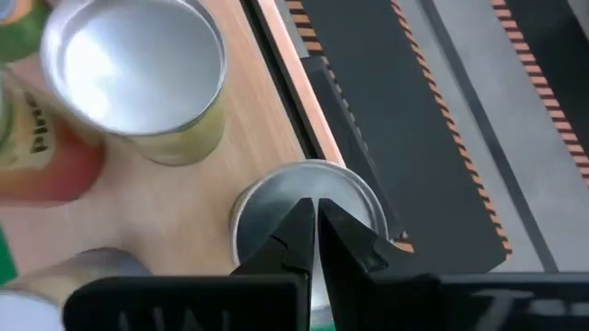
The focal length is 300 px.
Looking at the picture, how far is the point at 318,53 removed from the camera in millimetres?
1200

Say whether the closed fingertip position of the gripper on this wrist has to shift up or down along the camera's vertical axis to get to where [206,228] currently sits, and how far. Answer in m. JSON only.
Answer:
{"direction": "down", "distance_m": 0.026}

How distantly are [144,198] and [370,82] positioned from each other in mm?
1172

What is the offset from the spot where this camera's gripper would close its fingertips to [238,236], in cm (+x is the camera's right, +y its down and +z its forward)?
(-3.2, 1.0, 0.8)

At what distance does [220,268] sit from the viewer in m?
0.205

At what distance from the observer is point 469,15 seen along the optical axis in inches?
56.03

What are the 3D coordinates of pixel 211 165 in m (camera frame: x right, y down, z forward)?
(-0.058, 0.001, 0.213)

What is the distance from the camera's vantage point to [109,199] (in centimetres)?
19.6

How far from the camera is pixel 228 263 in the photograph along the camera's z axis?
0.679 feet

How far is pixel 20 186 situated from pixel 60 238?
0.232 ft

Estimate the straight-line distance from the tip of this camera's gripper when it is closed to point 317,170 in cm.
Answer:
2.5

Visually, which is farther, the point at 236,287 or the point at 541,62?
the point at 541,62

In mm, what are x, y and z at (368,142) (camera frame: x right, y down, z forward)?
(300, -86, 1191)

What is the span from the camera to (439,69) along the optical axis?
4.388 feet

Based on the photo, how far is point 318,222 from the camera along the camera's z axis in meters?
0.096

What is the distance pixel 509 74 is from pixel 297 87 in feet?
5.223

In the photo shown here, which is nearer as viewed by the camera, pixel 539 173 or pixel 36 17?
pixel 36 17

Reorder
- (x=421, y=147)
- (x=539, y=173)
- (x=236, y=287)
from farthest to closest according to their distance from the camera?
(x=539, y=173) > (x=421, y=147) > (x=236, y=287)

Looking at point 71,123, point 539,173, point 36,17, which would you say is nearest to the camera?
point 71,123

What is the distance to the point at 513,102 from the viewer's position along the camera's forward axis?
140.3cm

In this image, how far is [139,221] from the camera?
0.198 meters

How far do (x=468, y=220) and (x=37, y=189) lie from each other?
140.8cm

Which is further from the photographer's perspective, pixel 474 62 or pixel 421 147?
pixel 474 62

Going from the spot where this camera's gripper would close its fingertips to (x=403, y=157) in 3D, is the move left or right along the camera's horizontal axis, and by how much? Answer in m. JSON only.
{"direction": "right", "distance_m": 0.438}

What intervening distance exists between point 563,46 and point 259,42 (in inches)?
76.81

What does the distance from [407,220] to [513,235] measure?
538 millimetres

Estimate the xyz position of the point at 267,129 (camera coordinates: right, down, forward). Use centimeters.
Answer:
(-1.9, -2.7, 22.6)
